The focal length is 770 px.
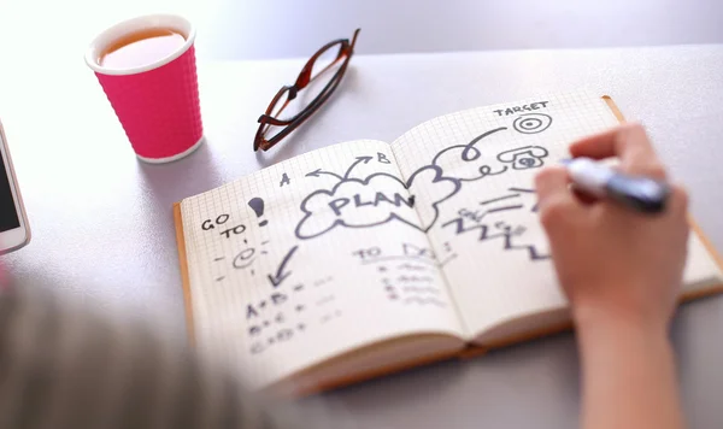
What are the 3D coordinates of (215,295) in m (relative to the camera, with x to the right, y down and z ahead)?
(-0.11, 0.06, 0.60)

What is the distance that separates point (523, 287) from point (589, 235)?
0.23ft

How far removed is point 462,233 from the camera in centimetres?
61

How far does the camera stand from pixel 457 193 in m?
0.64

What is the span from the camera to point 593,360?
1.62 ft

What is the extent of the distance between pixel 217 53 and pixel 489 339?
0.54 meters

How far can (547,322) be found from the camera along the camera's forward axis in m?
0.55

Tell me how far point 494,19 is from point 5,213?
0.59 m

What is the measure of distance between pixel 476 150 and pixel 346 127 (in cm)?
16

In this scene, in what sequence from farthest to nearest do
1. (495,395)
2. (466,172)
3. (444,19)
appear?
(444,19) → (466,172) → (495,395)

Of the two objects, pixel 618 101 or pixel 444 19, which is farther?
pixel 444 19

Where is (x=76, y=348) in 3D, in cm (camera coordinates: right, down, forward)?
(-10, 5, 26)

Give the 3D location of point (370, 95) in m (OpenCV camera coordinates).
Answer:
(0.01, -0.13, 0.83)

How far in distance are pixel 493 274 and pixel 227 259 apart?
0.71 feet

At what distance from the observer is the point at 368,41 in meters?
0.92

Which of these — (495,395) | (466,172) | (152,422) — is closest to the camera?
(152,422)

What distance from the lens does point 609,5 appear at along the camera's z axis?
0.94 metres

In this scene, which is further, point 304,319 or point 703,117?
point 703,117

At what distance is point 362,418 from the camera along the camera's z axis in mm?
528

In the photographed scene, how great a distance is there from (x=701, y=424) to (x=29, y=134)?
705mm

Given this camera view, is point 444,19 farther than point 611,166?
Yes

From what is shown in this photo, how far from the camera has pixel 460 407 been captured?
529mm

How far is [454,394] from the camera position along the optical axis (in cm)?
54
